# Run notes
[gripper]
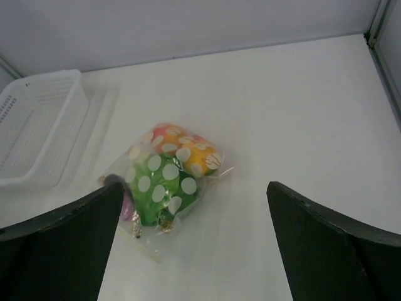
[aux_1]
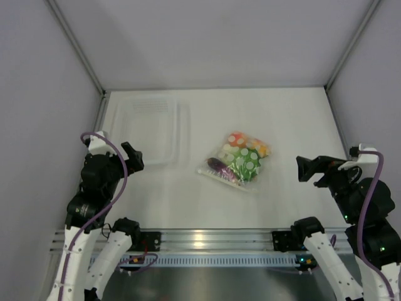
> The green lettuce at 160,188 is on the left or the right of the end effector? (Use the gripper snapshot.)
left
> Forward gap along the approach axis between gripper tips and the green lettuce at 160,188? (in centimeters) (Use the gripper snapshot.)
around 14.3cm
